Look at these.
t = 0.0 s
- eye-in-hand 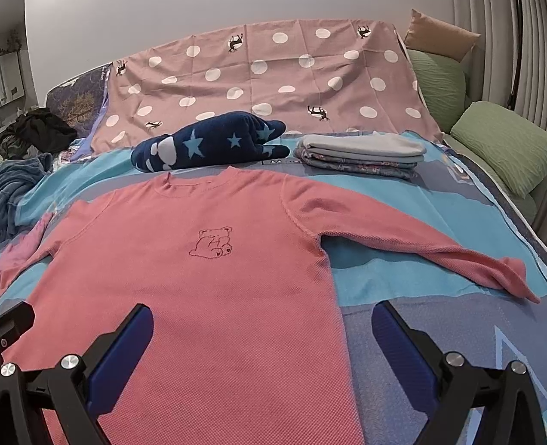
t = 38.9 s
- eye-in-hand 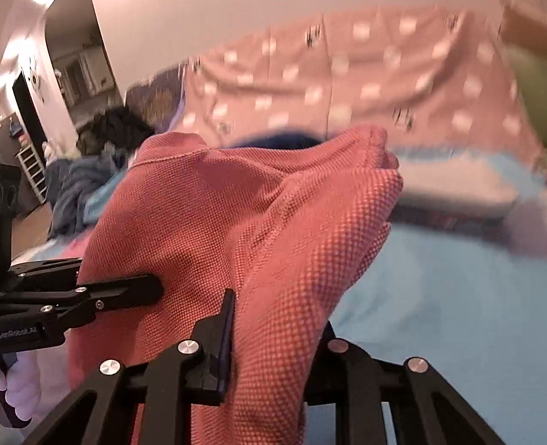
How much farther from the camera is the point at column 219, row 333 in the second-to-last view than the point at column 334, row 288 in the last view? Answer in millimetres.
126 millimetres
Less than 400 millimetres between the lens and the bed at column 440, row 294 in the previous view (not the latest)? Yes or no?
yes
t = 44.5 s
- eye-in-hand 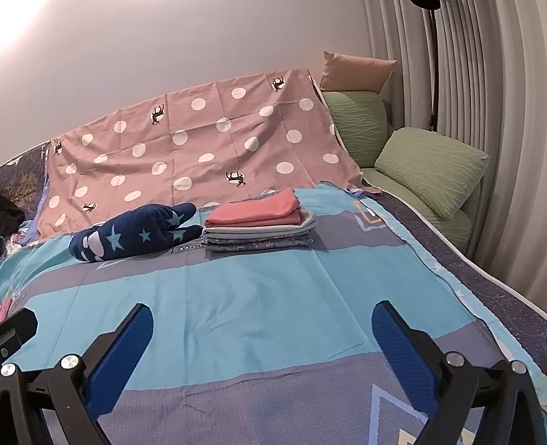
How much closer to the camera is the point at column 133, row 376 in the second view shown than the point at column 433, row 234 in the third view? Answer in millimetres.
575 millimetres
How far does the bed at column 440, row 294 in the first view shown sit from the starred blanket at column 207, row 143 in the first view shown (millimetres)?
455 millimetres
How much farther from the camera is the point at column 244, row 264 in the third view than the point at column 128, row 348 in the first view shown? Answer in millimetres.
377 millimetres
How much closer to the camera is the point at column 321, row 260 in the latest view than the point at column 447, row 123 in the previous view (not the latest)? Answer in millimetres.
164 millimetres
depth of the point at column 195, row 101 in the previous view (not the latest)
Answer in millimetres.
1121 millimetres
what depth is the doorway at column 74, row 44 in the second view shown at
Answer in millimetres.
2242 millimetres
